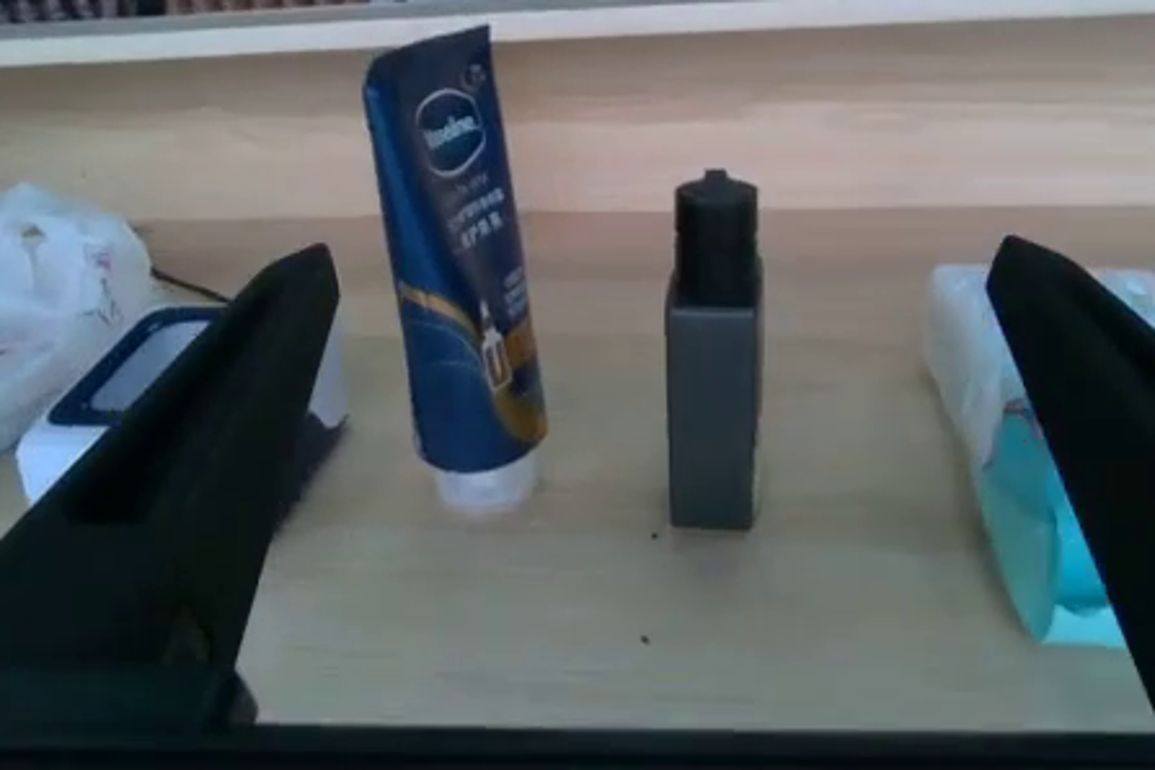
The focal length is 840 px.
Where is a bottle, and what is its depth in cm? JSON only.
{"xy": [717, 368], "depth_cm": 33.9}
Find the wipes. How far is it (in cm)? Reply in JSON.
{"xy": [1019, 497], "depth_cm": 33.5}
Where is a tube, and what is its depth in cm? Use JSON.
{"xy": [461, 264], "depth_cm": 31.6}
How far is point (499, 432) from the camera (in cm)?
35.0
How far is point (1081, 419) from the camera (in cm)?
9.8
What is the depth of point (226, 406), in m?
0.090
